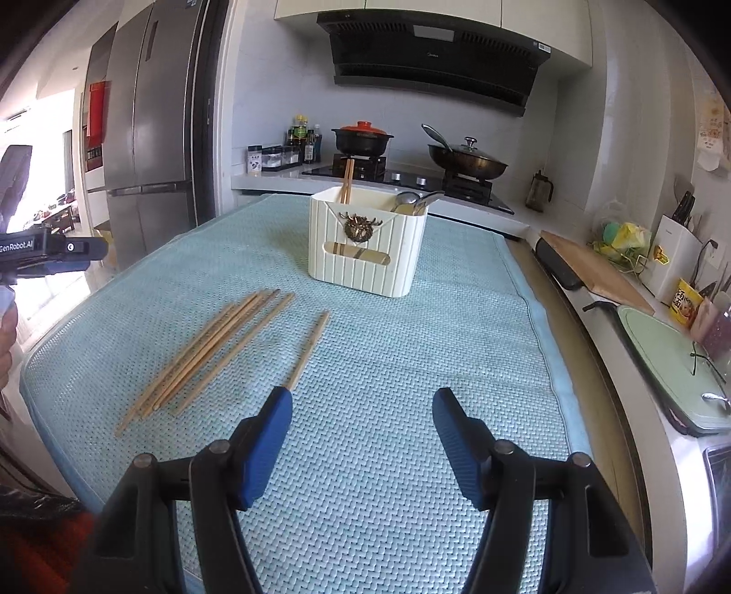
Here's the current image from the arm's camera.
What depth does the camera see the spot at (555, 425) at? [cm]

Roughly 23.9 cm.

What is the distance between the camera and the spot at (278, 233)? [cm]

Estimated at 56.5 cm.

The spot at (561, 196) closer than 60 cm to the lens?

no

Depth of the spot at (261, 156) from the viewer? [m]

Somewhere near 0.880 m.

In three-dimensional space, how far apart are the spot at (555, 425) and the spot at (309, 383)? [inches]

Straight line: 10.8 in.

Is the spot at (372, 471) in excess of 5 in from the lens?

yes

